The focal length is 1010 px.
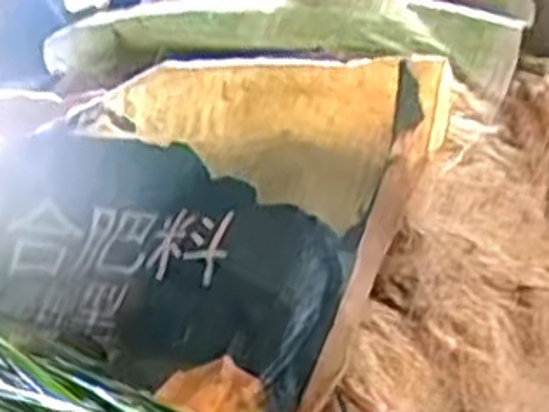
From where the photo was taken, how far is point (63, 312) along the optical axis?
892mm

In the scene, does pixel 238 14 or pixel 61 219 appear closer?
pixel 61 219

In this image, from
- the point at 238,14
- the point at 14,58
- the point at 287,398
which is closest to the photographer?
the point at 287,398

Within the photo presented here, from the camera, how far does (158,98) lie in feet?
3.013

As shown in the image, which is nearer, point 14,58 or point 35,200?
point 35,200

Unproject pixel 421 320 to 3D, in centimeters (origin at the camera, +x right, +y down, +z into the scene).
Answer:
(13.2, 10.4, 92.7)

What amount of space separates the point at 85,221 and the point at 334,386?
313 millimetres

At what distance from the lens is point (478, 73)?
108.2 centimetres

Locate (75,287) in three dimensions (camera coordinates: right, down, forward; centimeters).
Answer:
(-18.2, 7.5, 90.8)

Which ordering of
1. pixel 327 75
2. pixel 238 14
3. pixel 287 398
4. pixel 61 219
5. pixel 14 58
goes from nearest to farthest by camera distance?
pixel 287 398 → pixel 327 75 → pixel 61 219 → pixel 238 14 → pixel 14 58

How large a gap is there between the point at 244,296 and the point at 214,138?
17.0cm

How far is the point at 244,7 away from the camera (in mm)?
1135

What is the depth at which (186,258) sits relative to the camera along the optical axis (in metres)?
0.886

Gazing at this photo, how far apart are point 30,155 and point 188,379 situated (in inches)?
11.18

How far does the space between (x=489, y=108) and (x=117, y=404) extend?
53.8 centimetres

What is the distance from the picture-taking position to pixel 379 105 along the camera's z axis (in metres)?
0.886

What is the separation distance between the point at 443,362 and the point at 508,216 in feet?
0.545

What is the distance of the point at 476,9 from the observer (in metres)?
1.140

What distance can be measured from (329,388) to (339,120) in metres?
0.243

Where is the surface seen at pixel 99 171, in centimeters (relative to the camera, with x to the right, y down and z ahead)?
(-16.5, -3.3, 94.2)

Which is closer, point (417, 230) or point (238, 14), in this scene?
point (417, 230)

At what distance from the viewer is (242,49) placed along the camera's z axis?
1.137 m

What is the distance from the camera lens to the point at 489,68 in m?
1.093
